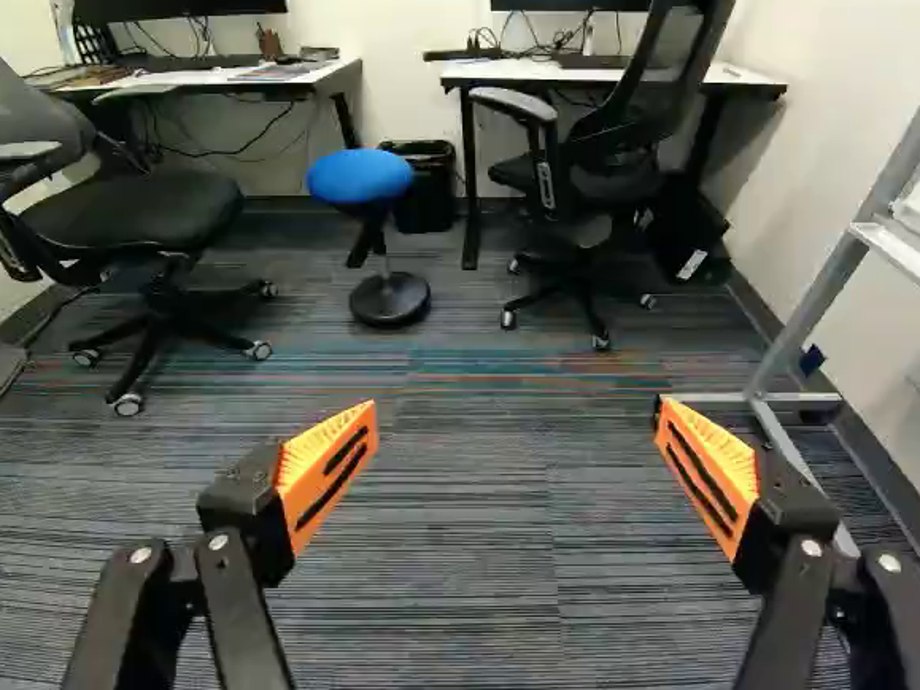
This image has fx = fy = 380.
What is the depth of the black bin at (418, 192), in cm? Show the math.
Actual span ≈ 44.7 cm
Opposite edges: (416, 140), (421, 232)
Span in the image = √((421 - 416)² + (232 - 140)²) = 92 px
Distance = focal length · actual span / span in the image = 380 · 44.7 / 92 = 184.6 cm
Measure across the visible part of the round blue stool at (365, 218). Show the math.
Actual span ≈ 59.3 cm
Opposite edges: (355, 150), (381, 326)
Span in the image = √((381 - 355)² + (326 - 150)²) = 178 px
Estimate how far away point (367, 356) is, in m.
1.351
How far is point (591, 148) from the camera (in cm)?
100.8
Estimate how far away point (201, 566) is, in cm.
9.7
